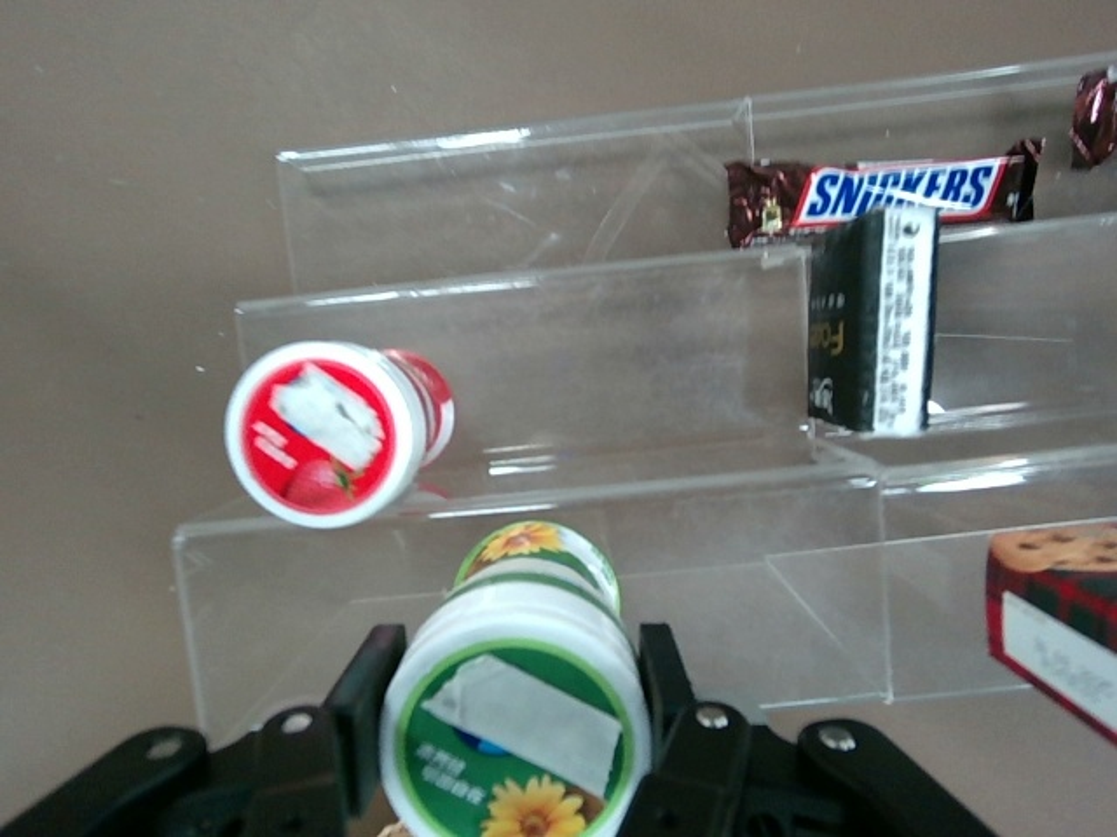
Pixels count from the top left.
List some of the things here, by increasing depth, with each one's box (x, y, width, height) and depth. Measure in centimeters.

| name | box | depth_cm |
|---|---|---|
| red cookie box | [986, 521, 131, 224] | 18.3 |
| red and white container | [225, 340, 229, 188] | 19.2 |
| clear acrylic display rack | [175, 194, 942, 547] | 29.0 |
| brown candy bar | [726, 140, 318, 108] | 31.1 |

